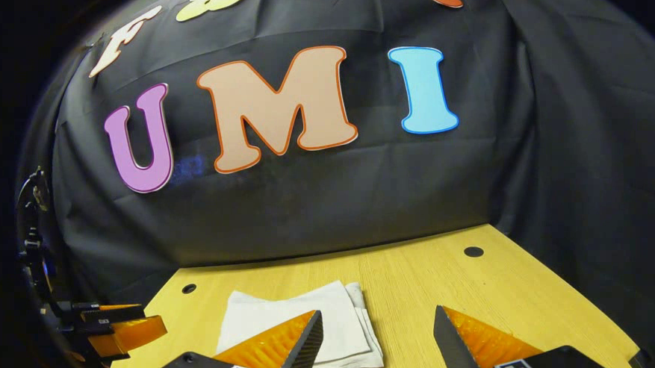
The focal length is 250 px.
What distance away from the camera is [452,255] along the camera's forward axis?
0.544m

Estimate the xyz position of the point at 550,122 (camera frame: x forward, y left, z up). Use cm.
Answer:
(52.1, -71.5, 28.0)

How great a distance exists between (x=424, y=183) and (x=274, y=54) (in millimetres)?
555

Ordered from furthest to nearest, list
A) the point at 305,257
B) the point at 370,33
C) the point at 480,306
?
1. the point at 305,257
2. the point at 370,33
3. the point at 480,306

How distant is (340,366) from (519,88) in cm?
98.4

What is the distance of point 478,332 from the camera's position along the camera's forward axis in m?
0.081

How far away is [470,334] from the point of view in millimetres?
81

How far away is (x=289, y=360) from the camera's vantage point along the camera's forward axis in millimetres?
80

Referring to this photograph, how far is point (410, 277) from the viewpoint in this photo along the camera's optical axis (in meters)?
0.501

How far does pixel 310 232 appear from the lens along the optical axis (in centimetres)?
63.8

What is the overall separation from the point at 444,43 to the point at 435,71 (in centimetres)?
13.1

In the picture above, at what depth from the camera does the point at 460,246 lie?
578 millimetres

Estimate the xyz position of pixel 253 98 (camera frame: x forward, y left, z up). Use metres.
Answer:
(0.541, 0.189, 0.239)

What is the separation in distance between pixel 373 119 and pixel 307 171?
0.718ft

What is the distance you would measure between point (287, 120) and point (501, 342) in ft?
1.922

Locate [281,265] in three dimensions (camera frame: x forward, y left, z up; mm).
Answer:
(668, 145, -266)

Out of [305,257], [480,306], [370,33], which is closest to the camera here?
[480,306]

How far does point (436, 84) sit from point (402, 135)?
201 mm

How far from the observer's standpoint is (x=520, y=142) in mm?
580

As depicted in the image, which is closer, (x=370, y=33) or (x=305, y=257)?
(x=370, y=33)

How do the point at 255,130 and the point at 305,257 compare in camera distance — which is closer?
the point at 255,130

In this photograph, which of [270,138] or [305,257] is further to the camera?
[305,257]

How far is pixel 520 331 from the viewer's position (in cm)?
23.6
